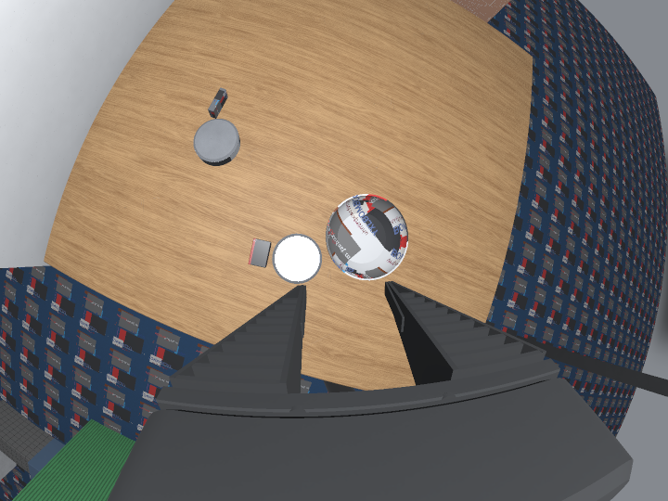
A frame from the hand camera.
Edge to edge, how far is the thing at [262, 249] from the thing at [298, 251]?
0.6cm.
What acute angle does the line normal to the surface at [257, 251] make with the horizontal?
90 degrees.
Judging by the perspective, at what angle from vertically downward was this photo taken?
11 degrees.
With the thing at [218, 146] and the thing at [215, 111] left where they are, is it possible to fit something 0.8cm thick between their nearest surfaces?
Yep.
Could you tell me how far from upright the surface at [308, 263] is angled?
90 degrees.
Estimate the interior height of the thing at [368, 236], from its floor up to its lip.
4.1cm.
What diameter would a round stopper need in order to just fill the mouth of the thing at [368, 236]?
14.5cm.
